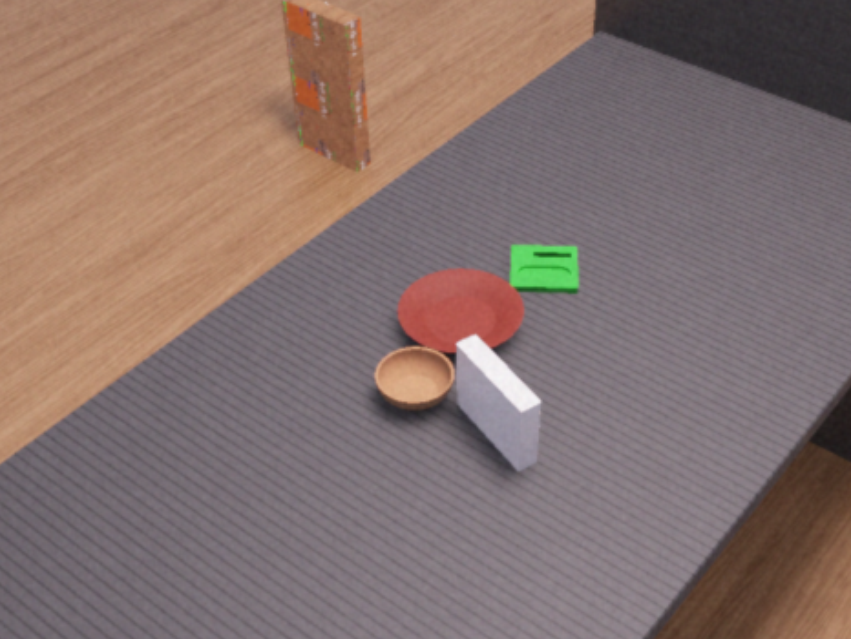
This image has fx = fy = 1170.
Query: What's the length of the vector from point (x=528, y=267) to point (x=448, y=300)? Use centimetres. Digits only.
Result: 11.0
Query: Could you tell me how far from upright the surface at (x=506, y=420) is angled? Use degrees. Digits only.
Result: 0
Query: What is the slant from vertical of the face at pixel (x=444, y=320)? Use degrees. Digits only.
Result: 90
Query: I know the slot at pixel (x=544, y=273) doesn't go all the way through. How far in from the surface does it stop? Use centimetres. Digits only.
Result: 0.5
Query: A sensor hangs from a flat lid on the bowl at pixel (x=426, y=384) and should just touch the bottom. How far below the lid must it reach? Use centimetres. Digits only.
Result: 2.5
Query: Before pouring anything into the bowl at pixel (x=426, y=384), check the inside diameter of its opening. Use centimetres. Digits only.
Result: 7.7
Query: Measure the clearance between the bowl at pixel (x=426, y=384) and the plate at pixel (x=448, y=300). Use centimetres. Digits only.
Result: 1.4
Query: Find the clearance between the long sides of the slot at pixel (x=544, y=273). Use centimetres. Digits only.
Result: 2.8
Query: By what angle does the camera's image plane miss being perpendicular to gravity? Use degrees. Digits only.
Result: 48
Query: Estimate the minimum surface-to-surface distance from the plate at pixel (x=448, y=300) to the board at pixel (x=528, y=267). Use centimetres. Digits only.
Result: 1.2
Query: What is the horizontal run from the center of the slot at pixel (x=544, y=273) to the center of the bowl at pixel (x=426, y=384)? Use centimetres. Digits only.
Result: 24.0
